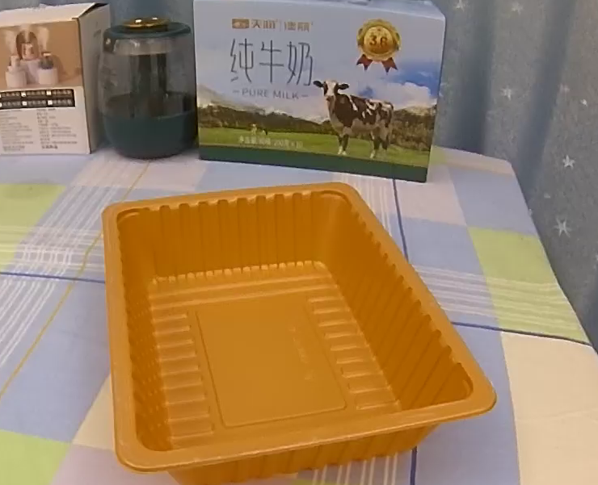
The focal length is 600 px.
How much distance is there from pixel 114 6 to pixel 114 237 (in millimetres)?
572

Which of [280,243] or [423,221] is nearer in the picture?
[280,243]

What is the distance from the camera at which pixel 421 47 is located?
0.639 metres

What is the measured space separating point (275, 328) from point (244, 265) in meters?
0.081

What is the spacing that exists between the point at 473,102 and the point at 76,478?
746 mm

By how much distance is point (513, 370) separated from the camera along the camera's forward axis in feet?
1.480

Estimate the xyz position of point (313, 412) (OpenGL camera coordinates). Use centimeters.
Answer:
(1.1, -11.3, -39.4)

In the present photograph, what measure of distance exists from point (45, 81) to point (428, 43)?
44.8cm

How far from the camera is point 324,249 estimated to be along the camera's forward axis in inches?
21.17

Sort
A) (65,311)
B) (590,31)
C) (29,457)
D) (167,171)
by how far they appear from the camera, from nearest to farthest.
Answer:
(29,457)
(65,311)
(167,171)
(590,31)

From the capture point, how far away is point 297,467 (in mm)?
343

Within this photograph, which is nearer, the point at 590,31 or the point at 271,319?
the point at 271,319

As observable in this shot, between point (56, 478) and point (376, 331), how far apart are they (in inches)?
9.86

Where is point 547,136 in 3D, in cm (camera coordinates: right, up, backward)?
(38.3, 17.7, -87.3)

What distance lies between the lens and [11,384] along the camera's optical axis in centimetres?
39.3

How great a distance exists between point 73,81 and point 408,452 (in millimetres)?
571

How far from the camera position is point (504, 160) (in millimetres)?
877

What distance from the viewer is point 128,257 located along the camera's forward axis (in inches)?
18.45

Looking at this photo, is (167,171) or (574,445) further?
(167,171)

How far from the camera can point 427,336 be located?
389 millimetres

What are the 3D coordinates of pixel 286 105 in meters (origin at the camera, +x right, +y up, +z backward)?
(-0.010, 0.159, -0.688)

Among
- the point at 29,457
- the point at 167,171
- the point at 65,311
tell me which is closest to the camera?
the point at 29,457

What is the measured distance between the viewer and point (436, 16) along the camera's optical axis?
2.061 feet
